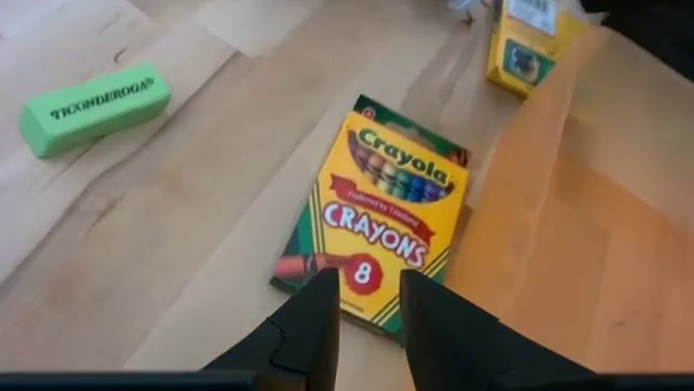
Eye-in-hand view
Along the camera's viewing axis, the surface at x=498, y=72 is 266 mm out.
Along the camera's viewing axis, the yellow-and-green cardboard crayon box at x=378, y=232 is 188 mm out.
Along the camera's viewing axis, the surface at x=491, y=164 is 242 mm out.
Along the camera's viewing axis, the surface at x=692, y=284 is 256 mm out.
